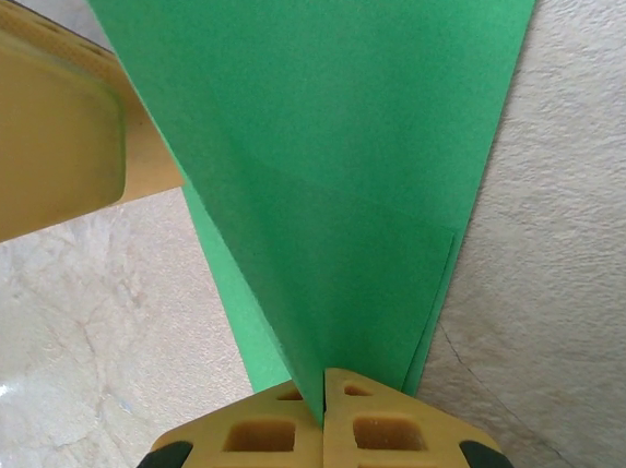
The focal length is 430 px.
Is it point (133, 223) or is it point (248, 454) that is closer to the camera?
point (248, 454)

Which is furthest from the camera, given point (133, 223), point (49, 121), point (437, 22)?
point (133, 223)

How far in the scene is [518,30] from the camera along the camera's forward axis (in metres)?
0.07

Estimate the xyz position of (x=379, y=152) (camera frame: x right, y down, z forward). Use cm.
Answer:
(1.3, -1.7, 8.7)

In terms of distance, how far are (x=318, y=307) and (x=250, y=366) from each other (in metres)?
0.03

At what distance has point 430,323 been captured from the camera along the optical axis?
8.1 cm

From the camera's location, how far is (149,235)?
14.2 cm

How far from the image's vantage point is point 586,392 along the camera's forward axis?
6.5 centimetres

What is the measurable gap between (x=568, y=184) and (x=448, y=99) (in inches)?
0.99

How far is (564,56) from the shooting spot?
6.6cm

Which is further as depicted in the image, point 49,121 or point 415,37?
point 415,37

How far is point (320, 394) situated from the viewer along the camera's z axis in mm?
79

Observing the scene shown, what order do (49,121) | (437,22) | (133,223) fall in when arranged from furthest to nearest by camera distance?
1. (133,223)
2. (437,22)
3. (49,121)

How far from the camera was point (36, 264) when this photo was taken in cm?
20.4

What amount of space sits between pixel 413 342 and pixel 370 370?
0.01 meters

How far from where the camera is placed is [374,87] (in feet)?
0.28

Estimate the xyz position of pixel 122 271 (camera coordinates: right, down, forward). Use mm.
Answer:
(-67, 13, 154)

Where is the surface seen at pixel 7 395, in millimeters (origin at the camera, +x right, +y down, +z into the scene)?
(-167, 88, 237)

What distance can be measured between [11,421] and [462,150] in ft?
0.89

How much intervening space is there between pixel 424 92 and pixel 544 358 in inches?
2.01

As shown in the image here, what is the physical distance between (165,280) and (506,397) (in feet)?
0.34

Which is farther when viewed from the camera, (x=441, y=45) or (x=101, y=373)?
(x=101, y=373)

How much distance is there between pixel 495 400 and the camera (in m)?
0.07
